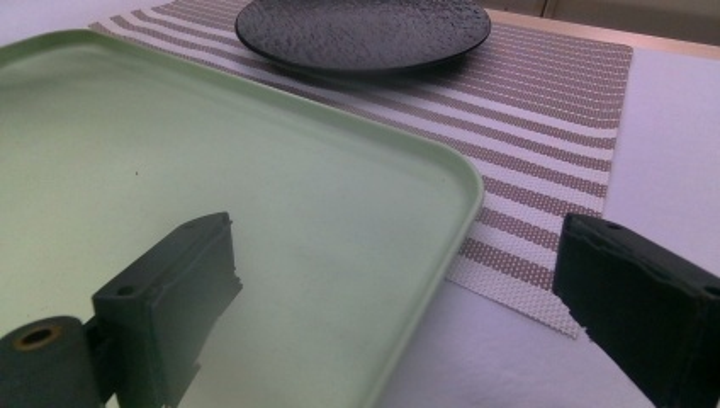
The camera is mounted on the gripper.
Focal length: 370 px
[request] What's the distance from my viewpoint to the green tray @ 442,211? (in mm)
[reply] About 174 millimeters from the camera.
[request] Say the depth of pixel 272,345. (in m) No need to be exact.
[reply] Looks like 0.13 meters.
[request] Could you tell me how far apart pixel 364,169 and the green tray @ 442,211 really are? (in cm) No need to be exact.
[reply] Straight line: 5 centimeters.
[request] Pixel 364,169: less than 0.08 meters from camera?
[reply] no
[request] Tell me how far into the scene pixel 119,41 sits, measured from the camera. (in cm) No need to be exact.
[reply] Pixel 119,41 sits about 30 centimeters away.
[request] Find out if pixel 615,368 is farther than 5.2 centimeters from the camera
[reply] yes
